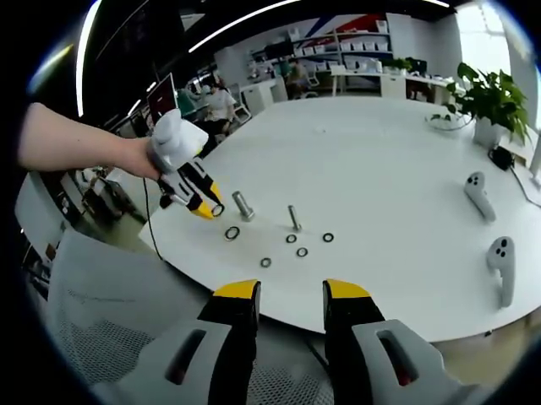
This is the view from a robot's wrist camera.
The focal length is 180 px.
Give the range difference of the spot at pixel (278, 107) relative to the spot at pixel (219, 257). Report lengths in cm.
Answer: 71.2 centimeters
Depth to the spot at pixel (262, 132), please. Report lengths in cm.
Answer: 73.4 centimeters
What distance separates the spot at pixel (306, 247) from the camera in cm?
Answer: 28.9 centimeters
Report the point-to-point distance between the spot at pixel (220, 112) and the spot at pixel (347, 290). Report lengths in cm.
Answer: 243.9 centimeters
How far does the camera sit from the spot at pixel (220, 112) in cm?
Answer: 200.8 centimeters
So is the spot at pixel (347, 290) further from the camera than 20 centimeters, would you say? Yes or no?
Answer: no
please estimate depth for the spot at pixel (313, 293)
Report lengths in cm.
Answer: 23.0 centimeters
How distant is the spot at pixel (262, 132) from the spot at pixel (278, 107) in cm?
Answer: 42.4 centimeters
